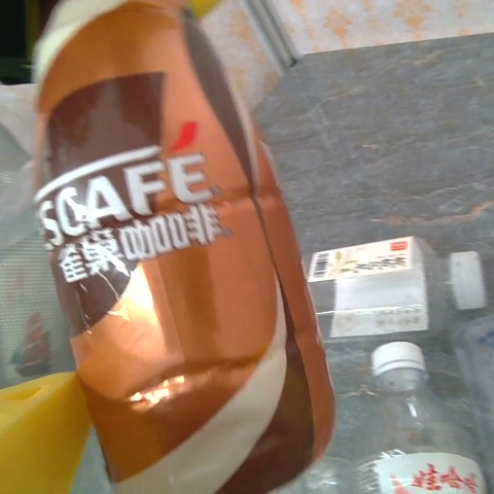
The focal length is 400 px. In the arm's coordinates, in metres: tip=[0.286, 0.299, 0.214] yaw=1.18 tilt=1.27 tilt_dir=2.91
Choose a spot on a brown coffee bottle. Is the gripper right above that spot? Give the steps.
Brown coffee bottle: pixel (180, 287)
Going straight down, the gripper lands at: (298, 394)
Error right in the picture ~ -0.007 m
Error up in the picture ~ 0.009 m
Picture right, in the arm's axes = (cos(yaw), sin(yaw)) = (cos(1.18), sin(1.18)) = (0.381, 0.925)
Picture up, in the arm's axes = (-sin(yaw), cos(yaw)) = (-0.925, 0.381)
Move = error right * picture right + error up * picture up = -0.007 * (0.381, 0.925) + 0.009 * (-0.925, 0.381) = (-0.011, -0.003) m
New position = tip + move = (0.286, 0.299) + (-0.011, -0.003) = (0.275, 0.296) m
Length of the move = sqrt((-0.011)**2 + (-0.003)**2) = 0.011 m
Lined up (within 0.02 m)? 0.011 < 0.02, so yes
